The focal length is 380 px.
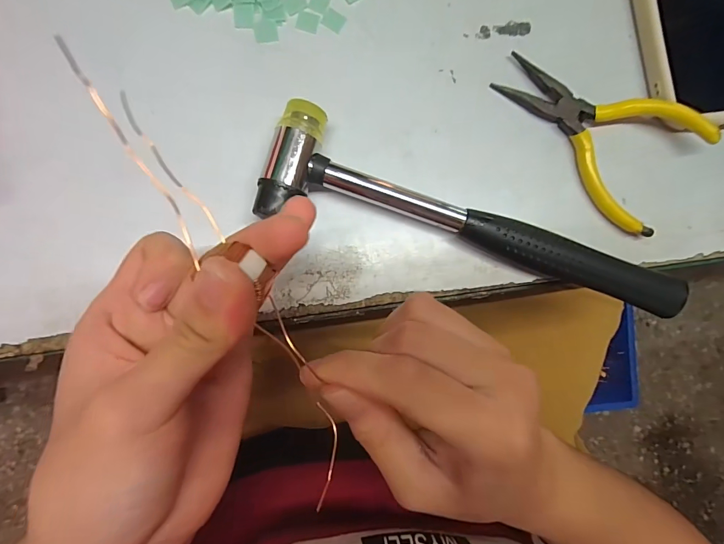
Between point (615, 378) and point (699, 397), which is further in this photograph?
point (699, 397)

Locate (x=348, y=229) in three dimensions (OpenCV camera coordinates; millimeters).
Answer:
(-7, -23, 206)

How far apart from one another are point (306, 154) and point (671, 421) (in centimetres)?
129.7

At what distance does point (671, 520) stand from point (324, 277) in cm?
26.6

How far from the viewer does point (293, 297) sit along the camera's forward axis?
0.20 meters

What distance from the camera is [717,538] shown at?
3.430 feet

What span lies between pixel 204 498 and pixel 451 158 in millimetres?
198

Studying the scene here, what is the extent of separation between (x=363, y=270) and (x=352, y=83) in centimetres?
10.3

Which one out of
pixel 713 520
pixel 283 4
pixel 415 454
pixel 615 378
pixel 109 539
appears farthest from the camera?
pixel 713 520

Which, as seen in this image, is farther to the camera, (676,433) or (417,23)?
(676,433)

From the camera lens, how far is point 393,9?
21.4 cm

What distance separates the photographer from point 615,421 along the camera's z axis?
3.291 feet

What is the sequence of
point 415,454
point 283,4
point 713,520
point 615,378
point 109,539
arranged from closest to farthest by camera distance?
point 109,539, point 415,454, point 283,4, point 615,378, point 713,520

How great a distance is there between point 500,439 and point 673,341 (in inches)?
47.73

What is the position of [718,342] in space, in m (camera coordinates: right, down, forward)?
(0.984, 0.195, 1.036)

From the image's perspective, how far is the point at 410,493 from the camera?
0.15 meters

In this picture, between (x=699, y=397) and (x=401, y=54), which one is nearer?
(x=401, y=54)

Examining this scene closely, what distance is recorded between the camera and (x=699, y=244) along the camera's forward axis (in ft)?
0.74

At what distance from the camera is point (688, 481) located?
1.03 m

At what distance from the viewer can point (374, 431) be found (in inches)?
5.51

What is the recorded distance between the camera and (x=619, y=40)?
228mm

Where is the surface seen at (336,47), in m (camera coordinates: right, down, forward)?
(-0.014, -0.123, 0.211)

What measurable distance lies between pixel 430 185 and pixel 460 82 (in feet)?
0.21
